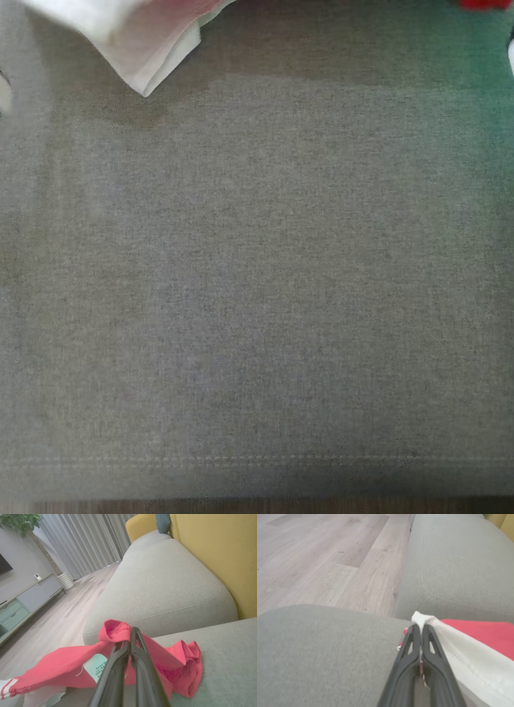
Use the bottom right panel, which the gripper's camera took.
Question: Find the depth of the spot at <369, 680>. Roughly is fine.
Answer: ~214 millimeters

Question: The spot at <464, 532>: more than 1500 millimeters from the lens or not?
Answer: Nope

Question: Which one's further back, the spot at <357, 620> or the spot at <337, 700>?
Answer: The spot at <357, 620>

Question: Report the point-to-point distance between the spot at <337, 700> and the spot at <464, 532>. Roughly is fine.
Answer: ~813 millimeters

